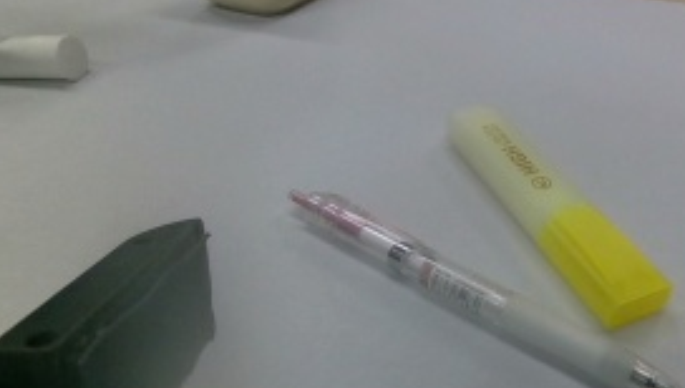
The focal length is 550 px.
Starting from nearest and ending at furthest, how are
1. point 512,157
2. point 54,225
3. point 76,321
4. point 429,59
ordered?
point 76,321, point 512,157, point 54,225, point 429,59

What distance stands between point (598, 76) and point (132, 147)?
9.30 inches

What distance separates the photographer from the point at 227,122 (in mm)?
278

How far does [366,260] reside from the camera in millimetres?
192

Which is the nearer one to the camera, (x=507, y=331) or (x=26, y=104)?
(x=507, y=331)

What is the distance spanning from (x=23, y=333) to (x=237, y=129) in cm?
21.2

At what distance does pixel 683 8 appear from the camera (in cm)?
33.7

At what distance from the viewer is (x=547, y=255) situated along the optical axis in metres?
0.177

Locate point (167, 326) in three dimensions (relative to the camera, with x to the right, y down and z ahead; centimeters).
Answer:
(-2.4, 1.9, 8.0)

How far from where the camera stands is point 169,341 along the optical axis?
81mm

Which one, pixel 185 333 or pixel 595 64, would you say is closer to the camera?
pixel 185 333

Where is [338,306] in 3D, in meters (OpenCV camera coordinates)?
(-0.001, 0.036, 0.178)

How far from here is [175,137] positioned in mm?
272

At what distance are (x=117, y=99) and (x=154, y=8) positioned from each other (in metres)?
0.137

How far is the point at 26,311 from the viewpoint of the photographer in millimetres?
194

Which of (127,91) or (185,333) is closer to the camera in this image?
(185,333)

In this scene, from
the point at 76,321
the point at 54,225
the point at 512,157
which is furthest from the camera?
the point at 54,225

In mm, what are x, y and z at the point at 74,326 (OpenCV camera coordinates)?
(-30, 15, 65)

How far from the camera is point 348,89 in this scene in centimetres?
29.2

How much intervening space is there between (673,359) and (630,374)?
0.81 inches

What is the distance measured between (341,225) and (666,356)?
0.367ft

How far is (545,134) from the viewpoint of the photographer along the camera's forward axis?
240 mm

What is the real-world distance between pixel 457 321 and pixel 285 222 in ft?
0.257
